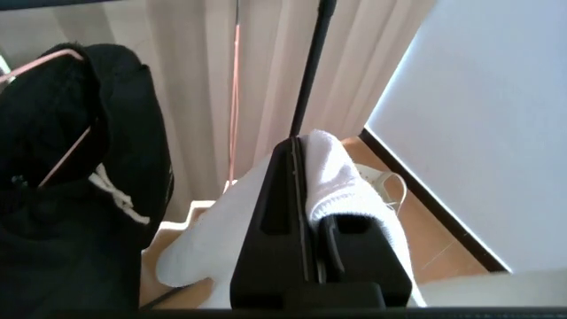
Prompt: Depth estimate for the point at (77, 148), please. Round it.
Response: Somewhere near 15in.

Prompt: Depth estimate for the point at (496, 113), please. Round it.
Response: Somewhere near 46in.

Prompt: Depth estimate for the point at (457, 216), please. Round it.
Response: Somewhere near 59in.

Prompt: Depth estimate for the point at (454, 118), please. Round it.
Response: Somewhere near 52in.

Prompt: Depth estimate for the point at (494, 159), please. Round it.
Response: Somewhere near 49in.

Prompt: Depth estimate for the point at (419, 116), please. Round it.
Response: Somewhere near 58in.

